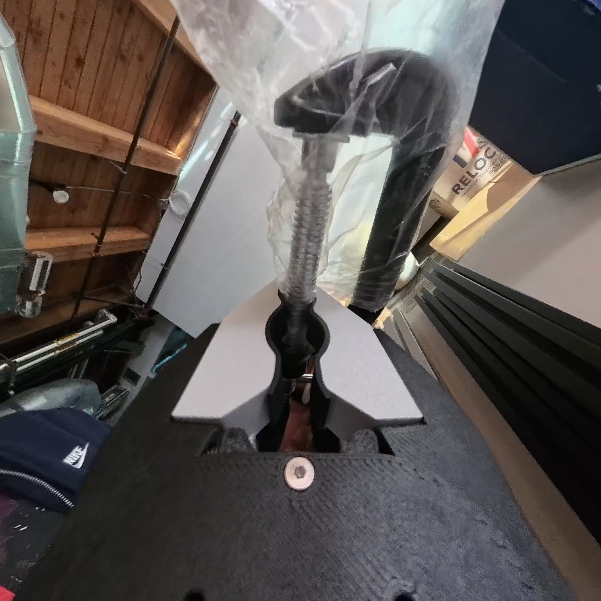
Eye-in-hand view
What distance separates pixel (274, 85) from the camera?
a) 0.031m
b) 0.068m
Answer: b)
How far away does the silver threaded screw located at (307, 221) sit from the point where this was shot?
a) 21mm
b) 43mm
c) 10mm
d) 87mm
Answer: d)
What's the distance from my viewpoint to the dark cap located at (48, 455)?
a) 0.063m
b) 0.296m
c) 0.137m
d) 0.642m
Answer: b)
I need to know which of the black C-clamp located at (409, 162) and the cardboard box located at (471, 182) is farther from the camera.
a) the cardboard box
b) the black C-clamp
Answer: a)
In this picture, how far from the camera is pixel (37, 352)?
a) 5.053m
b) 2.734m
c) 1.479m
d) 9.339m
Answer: b)
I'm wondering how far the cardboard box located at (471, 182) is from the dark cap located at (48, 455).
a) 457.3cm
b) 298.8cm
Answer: b)
